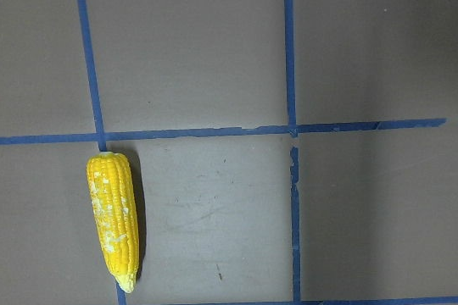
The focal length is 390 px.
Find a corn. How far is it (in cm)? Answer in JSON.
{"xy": [108, 172], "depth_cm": 44.6}
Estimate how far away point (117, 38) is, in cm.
45.7
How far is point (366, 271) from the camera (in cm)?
51.8
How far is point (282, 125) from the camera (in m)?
0.476
